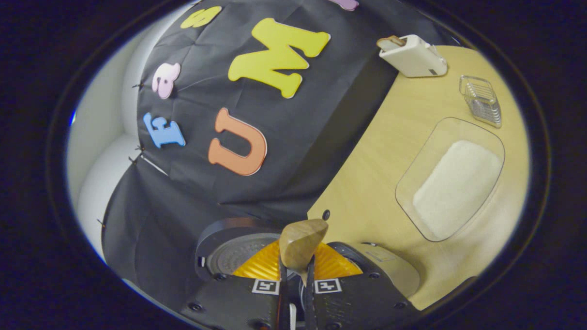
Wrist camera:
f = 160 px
[request] Report the point-to-point distance between pixel (294, 266) and pixel (310, 279). Measure in cm.
[reply] Around 2.2 centimeters
[request] is pixel (294, 266) behind pixel (344, 167) depth-wise
(Y/N)
[reply] N
[request] What distance is pixel (357, 164) from the camera at (cm)?
[reply] Around 58.7 centimeters
